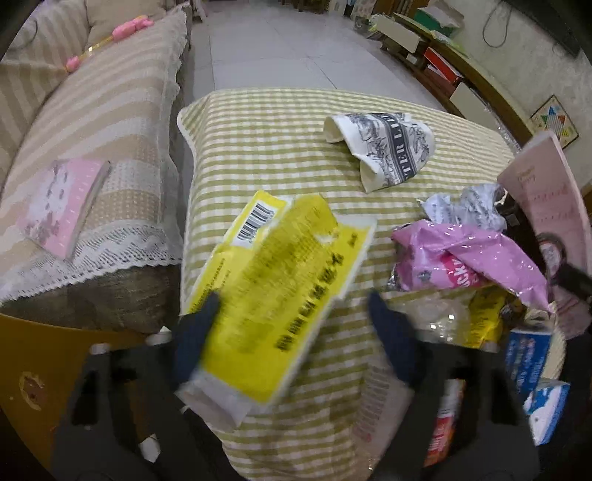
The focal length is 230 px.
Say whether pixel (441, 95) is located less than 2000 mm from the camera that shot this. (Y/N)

Y.

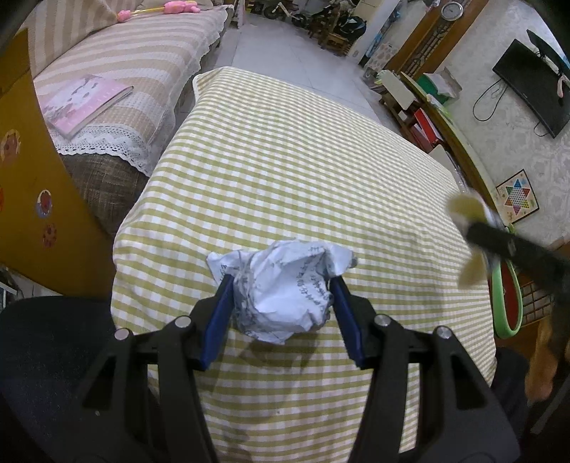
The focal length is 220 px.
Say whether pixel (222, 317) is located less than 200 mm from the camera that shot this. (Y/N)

Y.

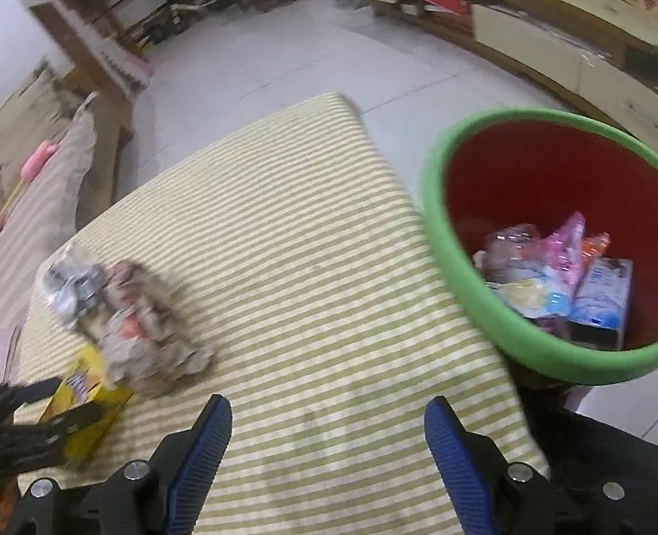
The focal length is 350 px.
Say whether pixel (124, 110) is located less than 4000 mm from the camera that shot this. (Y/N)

Y.

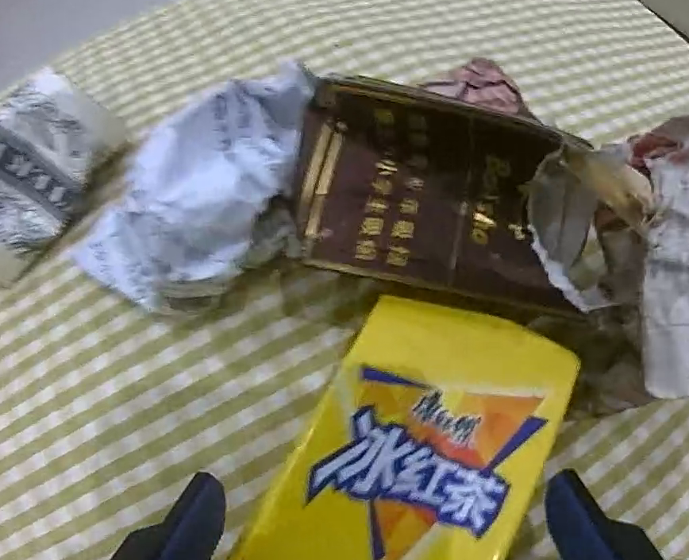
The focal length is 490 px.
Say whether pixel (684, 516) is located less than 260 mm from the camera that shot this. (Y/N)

Y.

